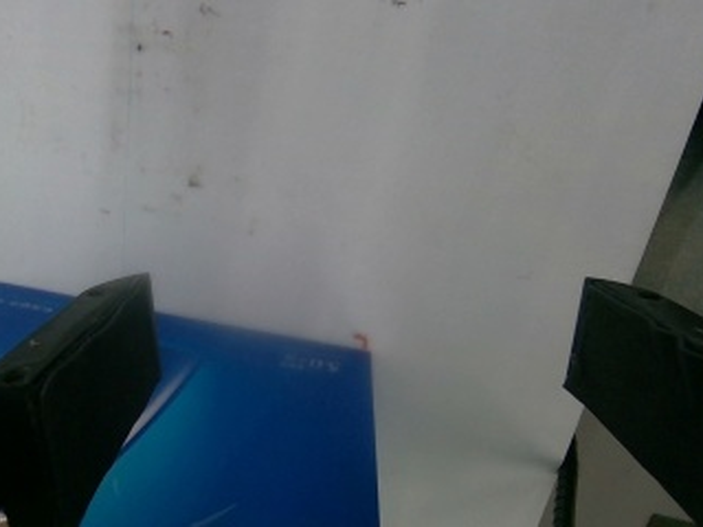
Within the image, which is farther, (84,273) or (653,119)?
(84,273)

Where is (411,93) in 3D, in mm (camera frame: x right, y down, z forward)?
(31, -89, 254)

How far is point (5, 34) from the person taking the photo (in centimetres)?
24.2

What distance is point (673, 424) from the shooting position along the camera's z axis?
7.5 centimetres

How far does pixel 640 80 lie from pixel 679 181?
186 mm

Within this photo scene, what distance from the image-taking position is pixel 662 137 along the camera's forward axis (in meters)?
0.262

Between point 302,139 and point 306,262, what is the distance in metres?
0.070

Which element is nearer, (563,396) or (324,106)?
(324,106)

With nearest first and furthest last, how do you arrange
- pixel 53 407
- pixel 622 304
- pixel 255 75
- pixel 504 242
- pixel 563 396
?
pixel 53 407 < pixel 622 304 < pixel 255 75 < pixel 504 242 < pixel 563 396

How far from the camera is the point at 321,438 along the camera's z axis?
208 millimetres

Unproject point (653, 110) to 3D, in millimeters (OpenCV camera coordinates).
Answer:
(156, -79, 258)

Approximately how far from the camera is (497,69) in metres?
0.251

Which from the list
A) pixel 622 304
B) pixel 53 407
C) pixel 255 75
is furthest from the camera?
pixel 255 75

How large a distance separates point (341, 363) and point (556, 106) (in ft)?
0.589

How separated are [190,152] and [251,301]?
0.309ft

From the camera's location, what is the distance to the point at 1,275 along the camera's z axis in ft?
0.924

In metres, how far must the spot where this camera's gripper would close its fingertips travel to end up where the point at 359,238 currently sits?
0.163

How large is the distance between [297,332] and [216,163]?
11.2 cm

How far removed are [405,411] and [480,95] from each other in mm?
194

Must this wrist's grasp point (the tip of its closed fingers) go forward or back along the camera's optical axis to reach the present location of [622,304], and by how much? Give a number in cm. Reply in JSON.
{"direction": "back", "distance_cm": 3.0}

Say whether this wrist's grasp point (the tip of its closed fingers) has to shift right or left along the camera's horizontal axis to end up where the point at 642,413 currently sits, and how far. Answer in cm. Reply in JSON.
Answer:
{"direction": "right", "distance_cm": 4.7}

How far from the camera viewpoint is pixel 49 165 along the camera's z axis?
262mm

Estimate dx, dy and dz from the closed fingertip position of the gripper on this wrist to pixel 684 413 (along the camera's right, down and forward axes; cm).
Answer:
(4.7, 1.4, -4.2)

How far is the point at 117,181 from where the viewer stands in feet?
0.870

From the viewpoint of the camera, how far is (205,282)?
0.283m

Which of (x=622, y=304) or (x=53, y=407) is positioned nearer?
(x=53, y=407)

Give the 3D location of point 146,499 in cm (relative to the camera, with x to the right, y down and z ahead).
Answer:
(-7.2, 8.3, 16.0)
